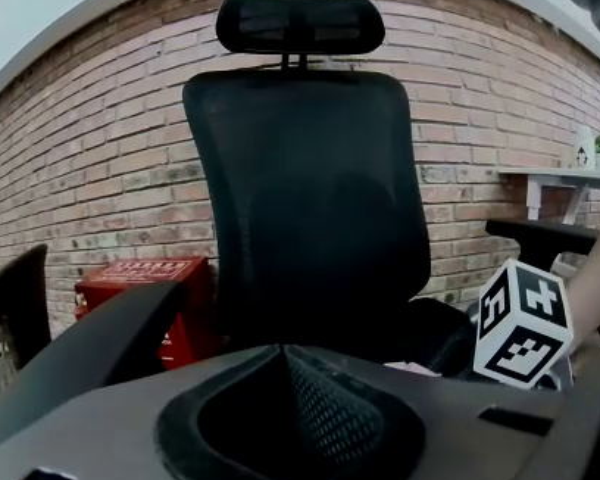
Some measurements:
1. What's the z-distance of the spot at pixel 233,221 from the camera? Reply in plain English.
The estimated depth of the spot at pixel 233,221 from the camera is 385 mm.
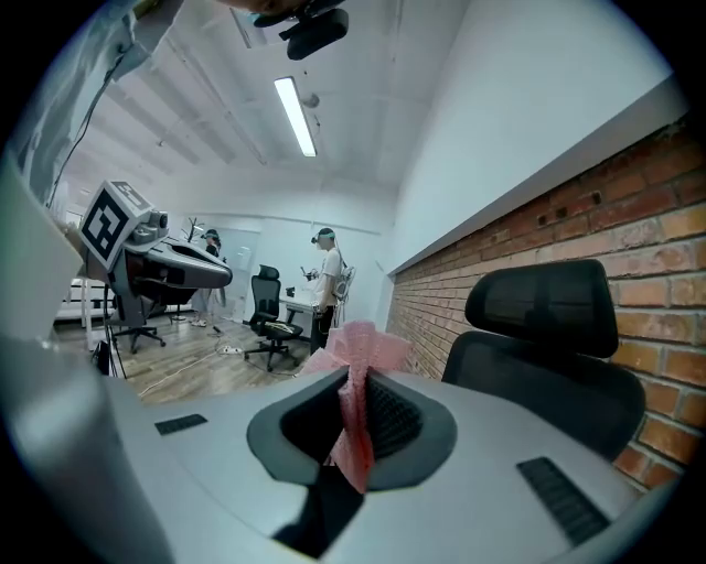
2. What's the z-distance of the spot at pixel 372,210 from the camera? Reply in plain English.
The estimated depth of the spot at pixel 372,210 from the camera is 2833 mm.
